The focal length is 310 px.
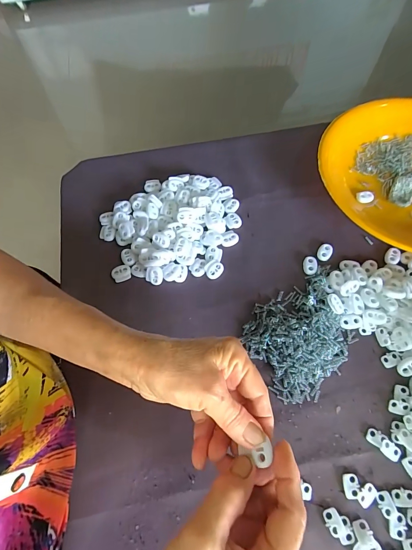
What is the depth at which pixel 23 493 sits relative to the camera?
225 mm

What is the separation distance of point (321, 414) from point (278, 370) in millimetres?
55

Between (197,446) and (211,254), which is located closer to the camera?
(197,446)

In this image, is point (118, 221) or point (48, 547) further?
point (118, 221)

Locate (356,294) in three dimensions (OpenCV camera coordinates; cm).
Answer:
(16.0, 2.1, 32.5)

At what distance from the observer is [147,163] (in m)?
0.426

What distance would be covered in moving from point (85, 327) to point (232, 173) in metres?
0.285

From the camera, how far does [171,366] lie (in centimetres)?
20.0

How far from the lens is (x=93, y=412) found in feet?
0.962

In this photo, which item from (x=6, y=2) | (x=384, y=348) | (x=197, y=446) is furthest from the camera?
(x=6, y=2)

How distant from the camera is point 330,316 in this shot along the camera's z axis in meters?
0.322

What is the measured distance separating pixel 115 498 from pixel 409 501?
25.1 cm

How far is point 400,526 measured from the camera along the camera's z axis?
0.830 feet

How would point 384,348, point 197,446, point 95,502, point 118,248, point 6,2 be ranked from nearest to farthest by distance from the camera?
point 197,446
point 95,502
point 384,348
point 118,248
point 6,2

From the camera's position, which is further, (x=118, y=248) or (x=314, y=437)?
(x=118, y=248)

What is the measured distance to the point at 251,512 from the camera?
0.217m

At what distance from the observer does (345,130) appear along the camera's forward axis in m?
0.408

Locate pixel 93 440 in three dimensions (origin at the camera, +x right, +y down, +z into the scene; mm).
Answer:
(-105, 153, 285)

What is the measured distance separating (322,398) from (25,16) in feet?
8.265

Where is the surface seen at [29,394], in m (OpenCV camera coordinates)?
(-0.151, 0.102, 0.263)

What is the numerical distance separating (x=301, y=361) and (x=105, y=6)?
2226 mm

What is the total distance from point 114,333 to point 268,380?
167 mm

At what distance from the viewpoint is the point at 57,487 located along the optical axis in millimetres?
249
